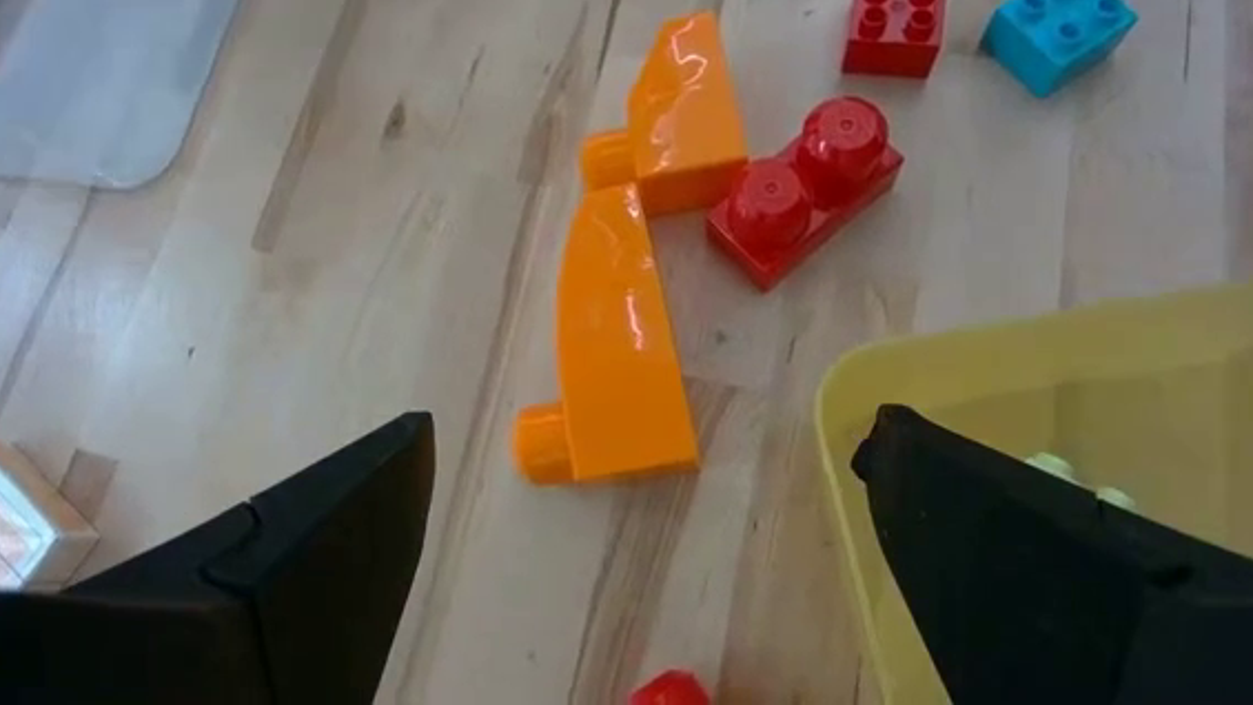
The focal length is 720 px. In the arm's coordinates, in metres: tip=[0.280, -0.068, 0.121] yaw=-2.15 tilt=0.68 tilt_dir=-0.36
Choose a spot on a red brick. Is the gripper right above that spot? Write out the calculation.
Red brick: at (808, 187)
Going straight down, the gripper lands at: (685, 497)
Gap right in the image ~ 0.045 m
Gap up in the image ~ 0.095 m
Image right, in the arm's axes = (cos(yaw), sin(yaw)) = (cos(-2.15), sin(-2.15)) = (-0.547, -0.837)
Image up, in the arm's axes = (-sin(yaw), cos(yaw)) = (0.837, -0.547)
Move = gap right * image right + gap up * image up = 0.045 * (-0.547, -0.837) + 0.095 * (0.837, -0.547) = (0.055, -0.090) m
Target = tip + move = (0.280, -0.068) + (0.055, -0.090) = (0.335, -0.158) m
Length of the move = sqrt(0.055**2 + (-0.090)**2) = 0.105 m
Lined up (within 0.02 m)? 0.105 >= 0.02, so no
